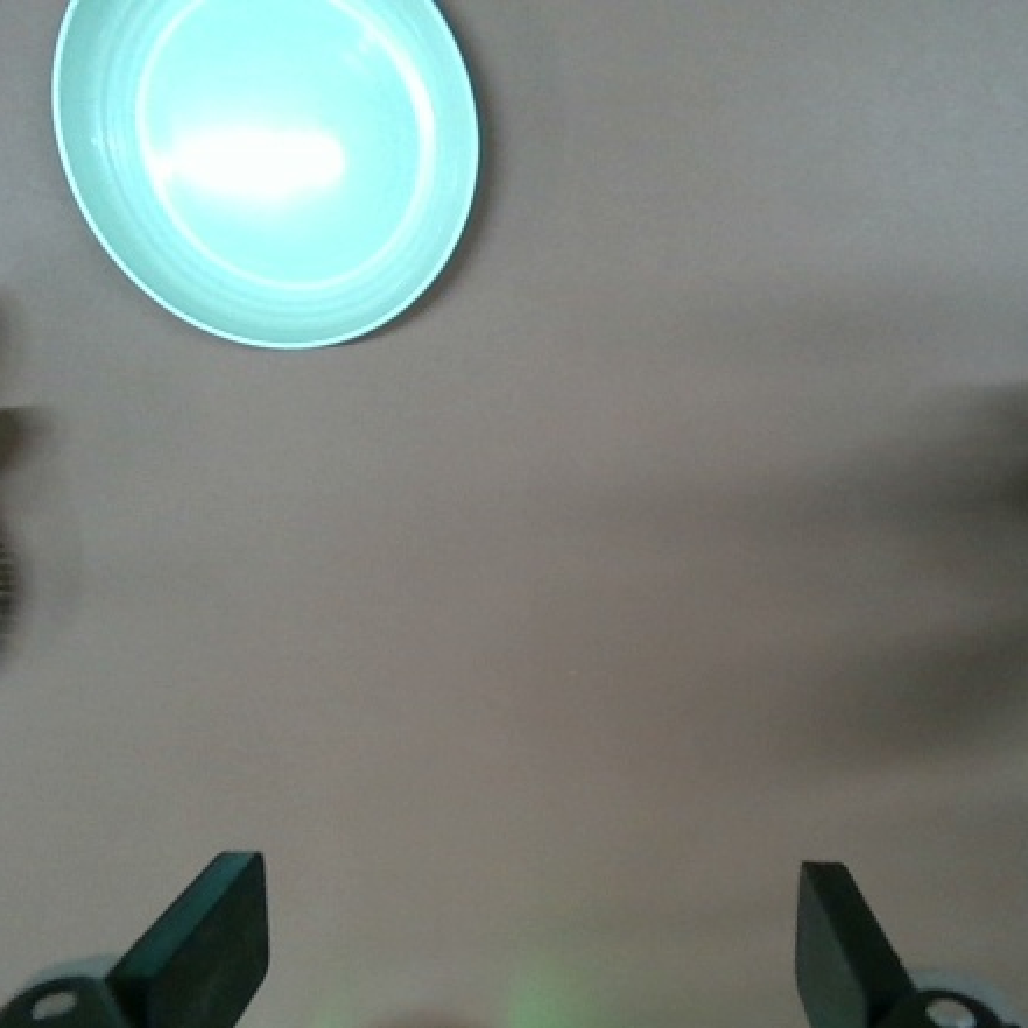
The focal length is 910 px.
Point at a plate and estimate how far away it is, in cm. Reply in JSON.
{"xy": [269, 157], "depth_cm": 44.9}
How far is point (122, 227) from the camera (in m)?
0.444
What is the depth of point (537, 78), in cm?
45.2
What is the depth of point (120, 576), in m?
0.526
